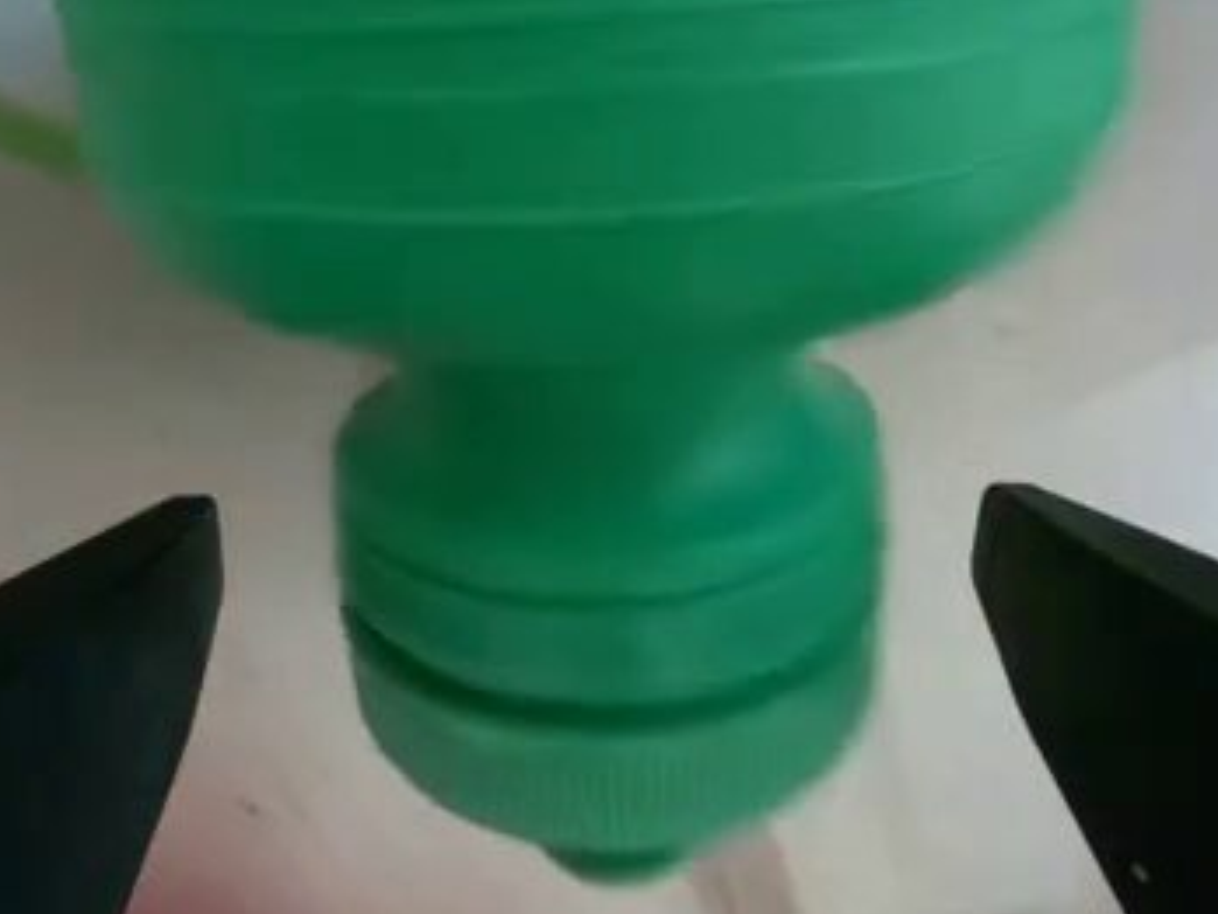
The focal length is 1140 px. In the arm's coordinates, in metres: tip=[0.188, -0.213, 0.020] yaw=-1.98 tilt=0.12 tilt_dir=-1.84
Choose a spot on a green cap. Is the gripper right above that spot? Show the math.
Green cap: at (614, 663)
Going straight down, the gripper lands at: (627, 562)
Error right in the image ≈ -0.006 m
Error up in the image ≈ 0.007 m (as if seen from straight overhead; perspective puts the point's pixel below the landing spot)
Image right, in the arm's axes = (cos(yaw), sin(yaw)) = (cos(-1.98), sin(-1.98)) = (-0.398, -0.917)
Image up, in the arm's axes = (-sin(yaw), cos(yaw)) = (0.917, -0.398)
Move = error right × image right + error up × image up = -0.006 × (-0.398, -0.917) + 0.007 × (0.917, -0.398) = (0.009, 0.003) m
Goal = tip + move = (0.188, -0.213) + (0.009, 0.003) = (0.197, -0.210) m
Distance to move = √(0.009² + 0.003²) = 0.009 m
Lined up (within 0.02 m)? 0.009 < 0.02, so yes
